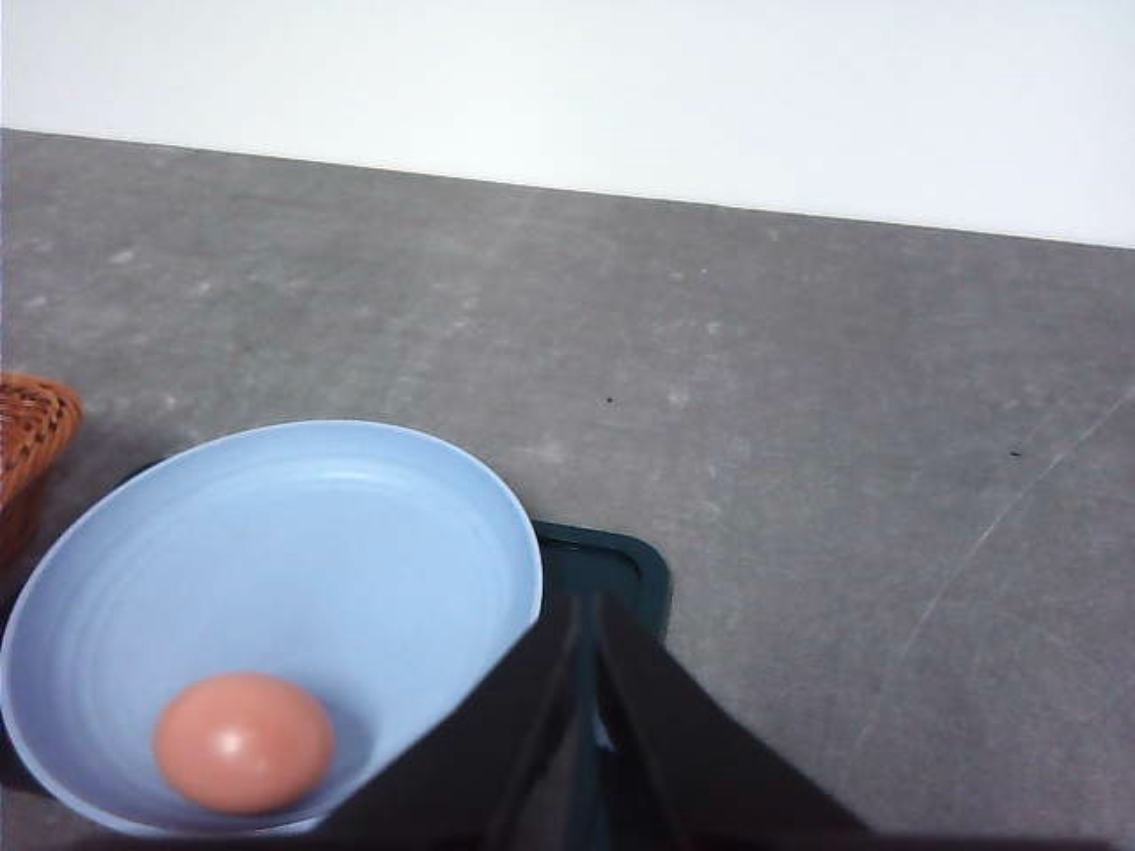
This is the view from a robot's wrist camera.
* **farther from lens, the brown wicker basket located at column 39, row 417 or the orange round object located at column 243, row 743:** the brown wicker basket
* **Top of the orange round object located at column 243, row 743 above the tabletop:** 4.9 centimetres
